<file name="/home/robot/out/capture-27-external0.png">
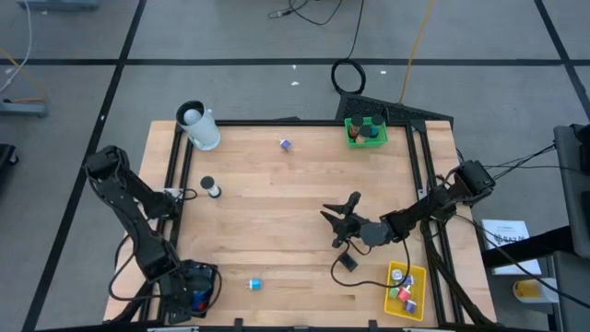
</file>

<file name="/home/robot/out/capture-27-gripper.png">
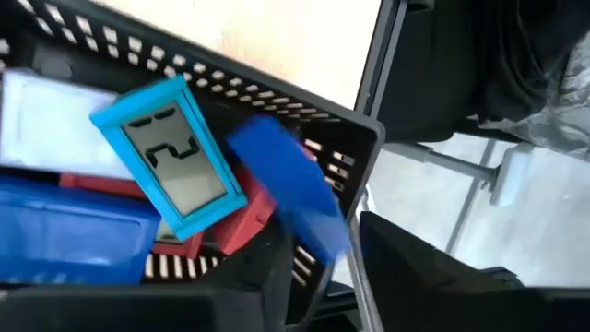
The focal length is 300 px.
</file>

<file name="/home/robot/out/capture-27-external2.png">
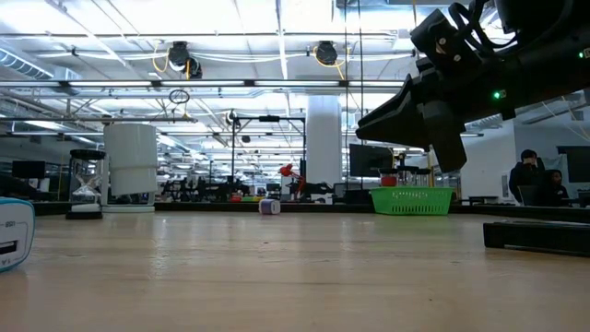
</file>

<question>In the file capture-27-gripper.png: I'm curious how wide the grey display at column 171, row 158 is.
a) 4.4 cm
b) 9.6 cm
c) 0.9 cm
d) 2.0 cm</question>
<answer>d)</answer>
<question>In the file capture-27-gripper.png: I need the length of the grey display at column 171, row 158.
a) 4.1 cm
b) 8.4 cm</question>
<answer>a)</answer>
